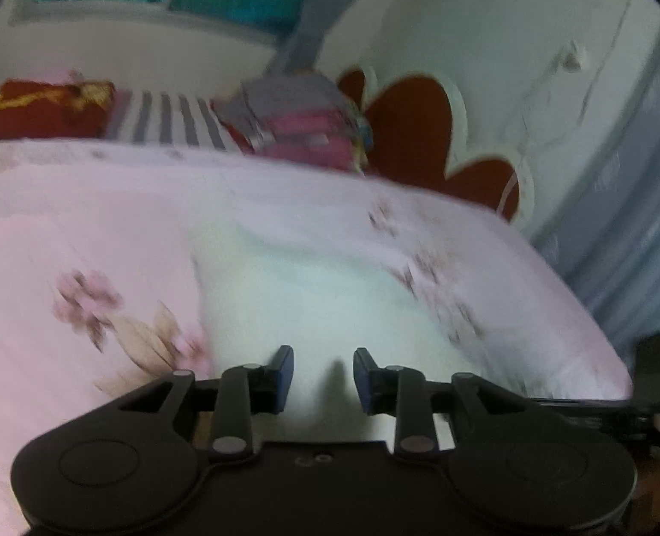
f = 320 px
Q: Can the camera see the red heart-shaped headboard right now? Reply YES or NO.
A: YES
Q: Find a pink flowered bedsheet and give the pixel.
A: (96,223)
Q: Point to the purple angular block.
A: I'd need a view that shows the purple angular block, and this one doesn't.
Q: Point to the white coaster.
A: This photo doesn't show any white coaster.
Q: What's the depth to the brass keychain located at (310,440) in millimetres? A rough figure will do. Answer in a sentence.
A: This photo doesn't show any brass keychain.
